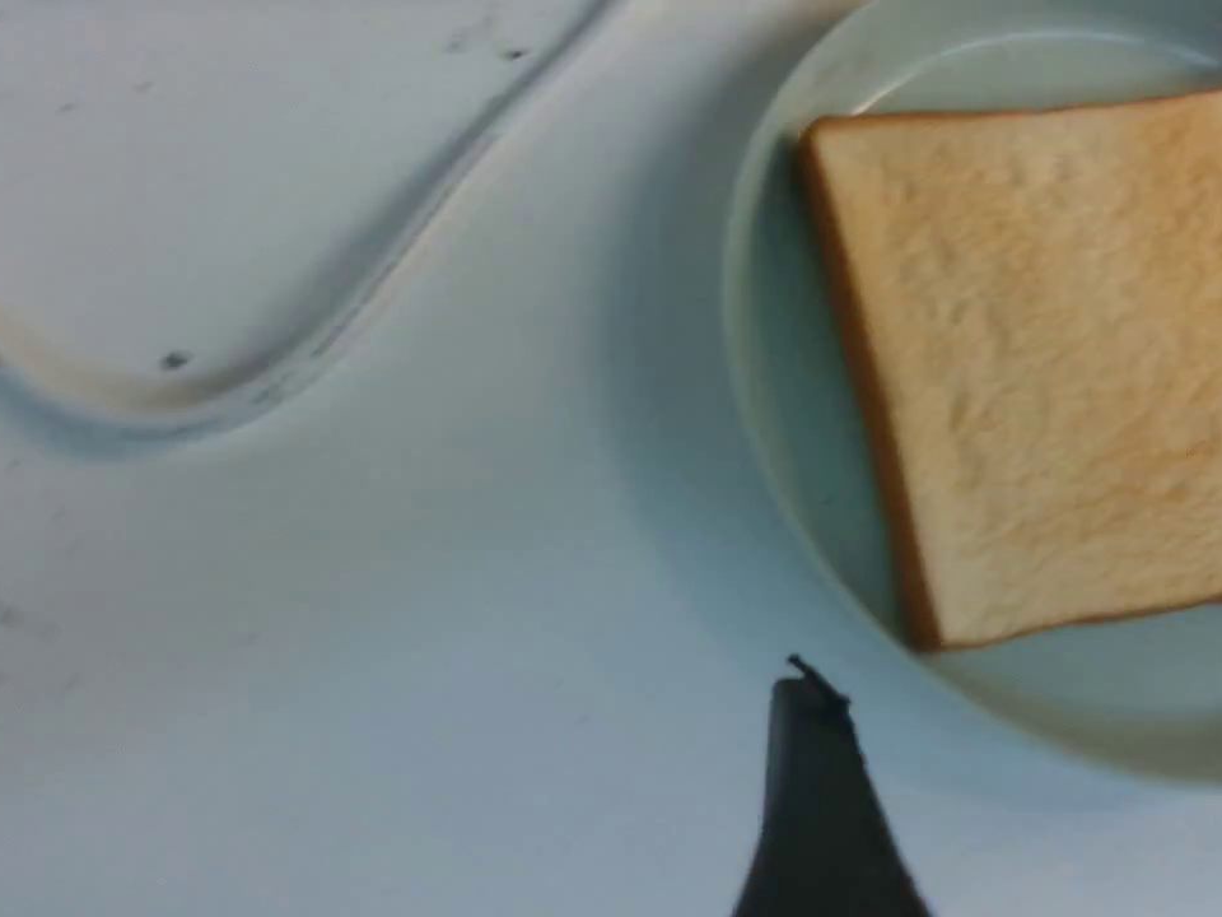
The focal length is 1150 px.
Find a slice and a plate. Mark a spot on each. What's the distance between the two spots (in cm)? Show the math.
Slice: pixel (1143, 443), depth ≈ 23.1 cm
Plate: pixel (1155, 692), depth ≈ 23.5 cm
Offset in the image plane ≈ 5.1 cm
Depth offset = 23.5 - 23.1 = 0.4 cm
Distance = sqrt(offset in the image plane^2 + depth offset^2) = sqrt(5.1^2 + 0.4^2) = 5.1 cm
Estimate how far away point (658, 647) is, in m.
0.23
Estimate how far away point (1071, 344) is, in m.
0.23
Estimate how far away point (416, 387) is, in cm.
23.8
